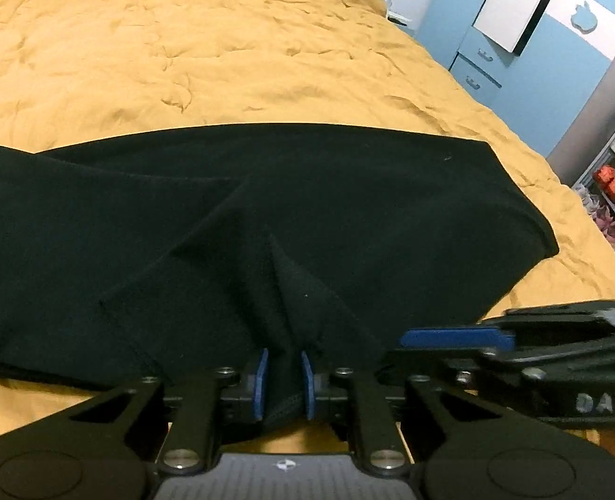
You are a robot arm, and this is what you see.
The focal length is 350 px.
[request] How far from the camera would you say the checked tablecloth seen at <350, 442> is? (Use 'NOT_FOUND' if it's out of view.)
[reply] NOT_FOUND
[request] The blue cabinet nearer to the lens than the spot at <88, 336>? True or false? (Use 'NOT_FOUND' if it's out of view.)
[reply] false
[request] Give the pixel coordinates of the mustard-yellow bedcover. (Use 'NOT_FOUND' if it's out of view.)
[reply] <143, 53>
[request] Camera-to-spot at <292, 166> range?
[reply] 268 mm
